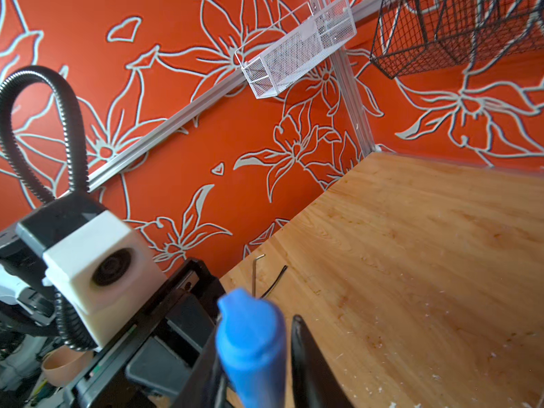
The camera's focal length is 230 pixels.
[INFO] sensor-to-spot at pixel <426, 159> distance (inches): 26.5
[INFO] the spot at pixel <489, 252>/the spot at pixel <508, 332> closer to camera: spot at pixel <508, 332>
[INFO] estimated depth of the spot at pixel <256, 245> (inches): 31.3
